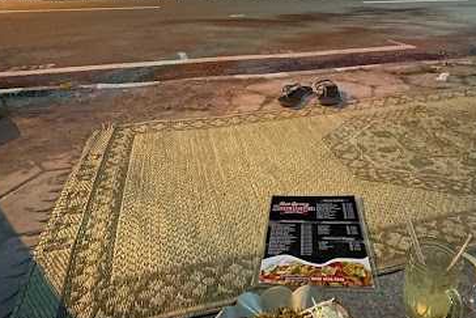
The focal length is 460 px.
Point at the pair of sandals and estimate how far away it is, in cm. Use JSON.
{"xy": [305, 92], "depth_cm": 171.7}
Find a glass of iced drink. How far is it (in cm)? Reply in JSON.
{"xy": [434, 287], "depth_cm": 69.0}
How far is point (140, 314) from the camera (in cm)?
72.6
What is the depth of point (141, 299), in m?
0.76
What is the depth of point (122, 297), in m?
0.76
